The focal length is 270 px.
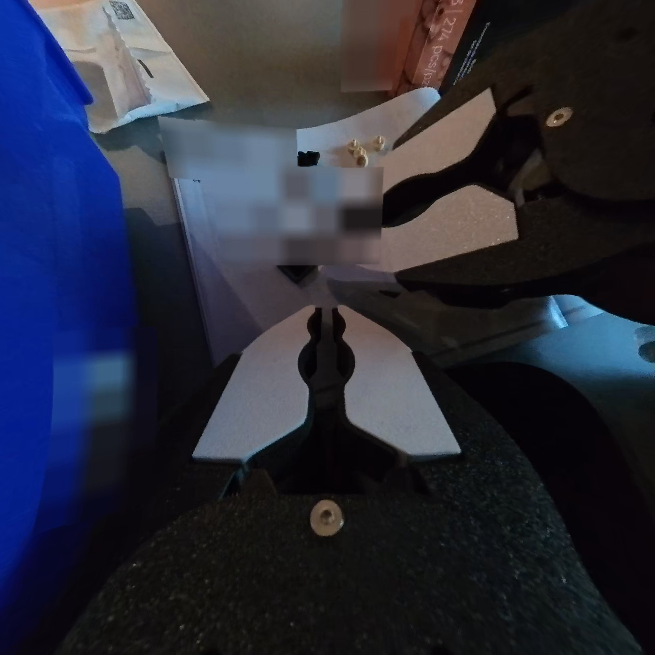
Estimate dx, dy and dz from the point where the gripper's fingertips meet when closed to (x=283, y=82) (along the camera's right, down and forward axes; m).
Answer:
(-0.032, -0.166, 0.052)

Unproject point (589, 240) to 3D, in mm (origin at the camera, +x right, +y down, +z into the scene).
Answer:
(68, -22, 71)

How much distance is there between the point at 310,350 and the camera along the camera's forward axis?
0.100m

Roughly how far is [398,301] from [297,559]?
131 millimetres

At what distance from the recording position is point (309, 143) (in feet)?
0.598

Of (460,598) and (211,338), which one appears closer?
(460,598)

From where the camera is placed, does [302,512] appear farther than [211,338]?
No

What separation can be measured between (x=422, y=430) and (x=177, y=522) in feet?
0.182

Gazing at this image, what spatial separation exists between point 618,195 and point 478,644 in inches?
3.71

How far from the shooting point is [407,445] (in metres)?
0.066

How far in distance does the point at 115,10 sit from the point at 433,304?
28.9 cm

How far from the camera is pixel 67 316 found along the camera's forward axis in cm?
8.2

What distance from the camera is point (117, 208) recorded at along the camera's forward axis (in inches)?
5.40

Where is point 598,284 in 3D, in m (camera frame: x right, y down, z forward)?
(0.098, -0.015, 0.099)

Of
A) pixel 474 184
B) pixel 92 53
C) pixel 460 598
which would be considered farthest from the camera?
pixel 92 53

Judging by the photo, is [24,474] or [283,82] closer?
[24,474]

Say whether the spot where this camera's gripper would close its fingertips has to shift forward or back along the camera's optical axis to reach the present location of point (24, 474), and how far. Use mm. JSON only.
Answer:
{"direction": "back", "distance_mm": 86}

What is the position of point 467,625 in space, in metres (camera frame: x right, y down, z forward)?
(0.020, 0.042, 0.038)

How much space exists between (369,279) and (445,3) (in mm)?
166

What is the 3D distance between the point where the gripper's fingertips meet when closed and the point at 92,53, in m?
0.212

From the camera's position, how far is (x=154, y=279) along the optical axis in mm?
147

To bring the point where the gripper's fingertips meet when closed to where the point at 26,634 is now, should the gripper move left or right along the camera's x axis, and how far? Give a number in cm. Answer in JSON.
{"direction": "left", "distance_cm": 5.7}

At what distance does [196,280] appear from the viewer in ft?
0.486

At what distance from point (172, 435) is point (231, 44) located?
0.895 ft

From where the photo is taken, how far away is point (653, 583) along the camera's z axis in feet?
0.374

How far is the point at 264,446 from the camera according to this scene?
66mm

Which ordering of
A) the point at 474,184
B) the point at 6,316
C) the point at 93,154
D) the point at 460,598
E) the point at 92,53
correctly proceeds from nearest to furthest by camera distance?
1. the point at 460,598
2. the point at 6,316
3. the point at 474,184
4. the point at 93,154
5. the point at 92,53
